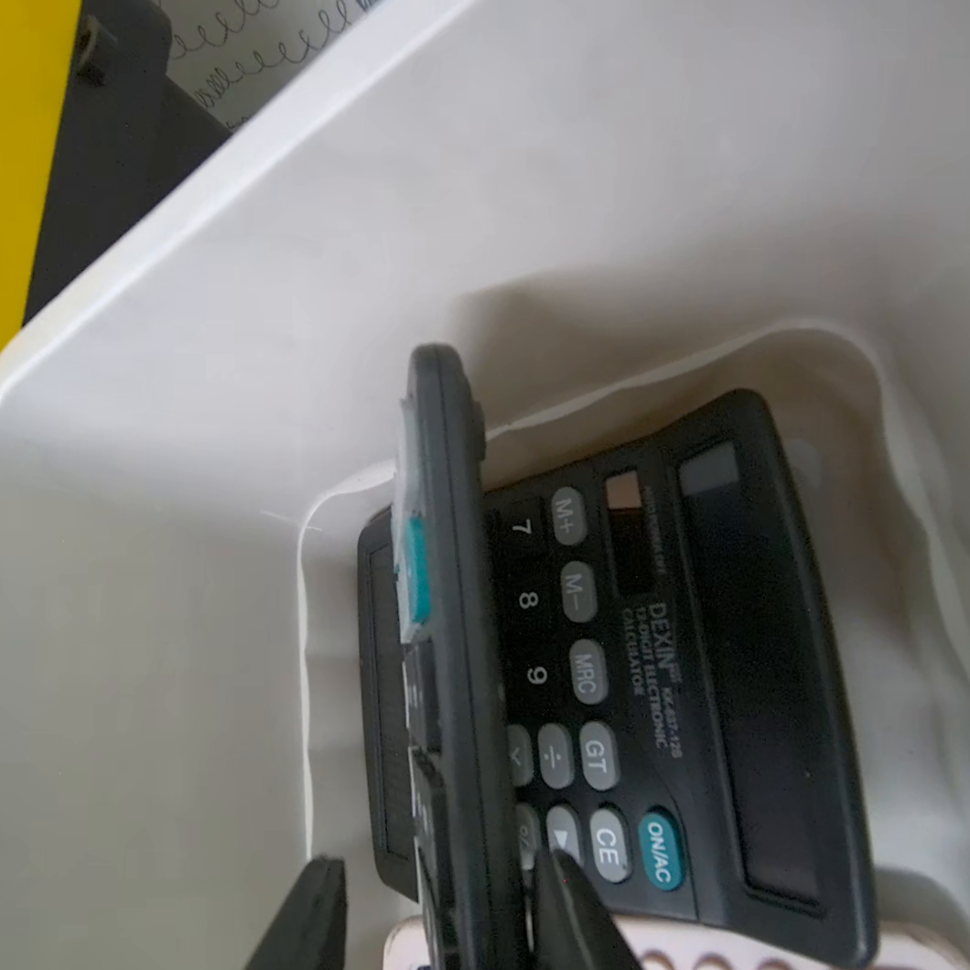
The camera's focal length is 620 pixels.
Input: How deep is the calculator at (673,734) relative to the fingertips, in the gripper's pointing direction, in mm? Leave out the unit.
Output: 57
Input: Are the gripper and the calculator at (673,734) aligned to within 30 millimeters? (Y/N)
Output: N
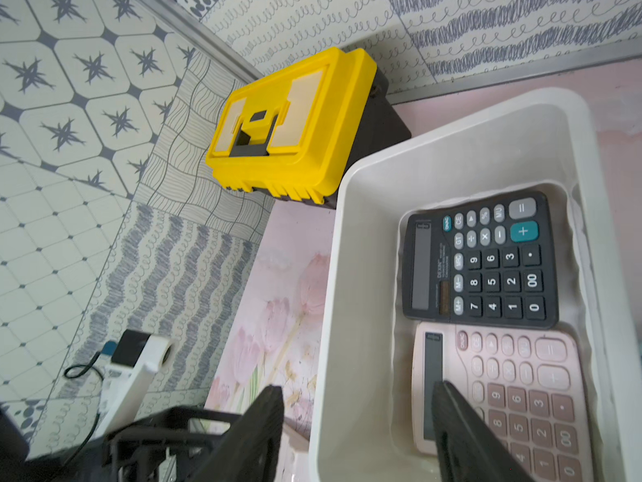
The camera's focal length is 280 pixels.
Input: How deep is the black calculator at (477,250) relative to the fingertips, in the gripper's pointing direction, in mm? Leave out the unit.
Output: 186
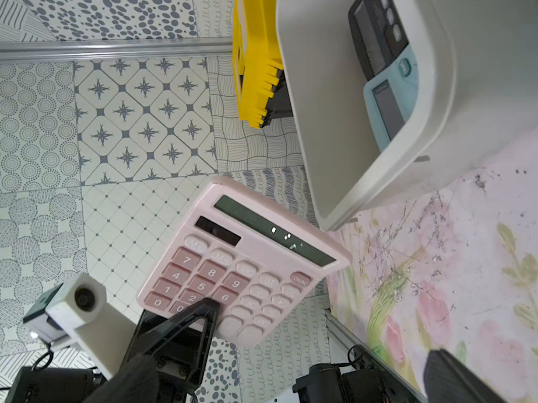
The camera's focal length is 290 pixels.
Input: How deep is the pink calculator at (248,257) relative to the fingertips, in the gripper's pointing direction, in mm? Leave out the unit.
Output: 118
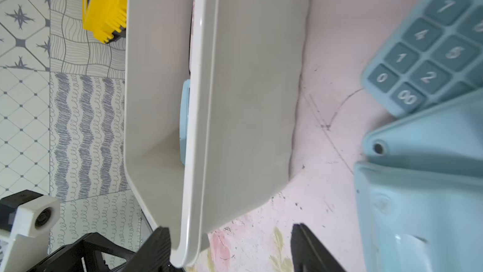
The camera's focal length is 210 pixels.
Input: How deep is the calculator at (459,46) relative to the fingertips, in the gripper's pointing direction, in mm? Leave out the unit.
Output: 71
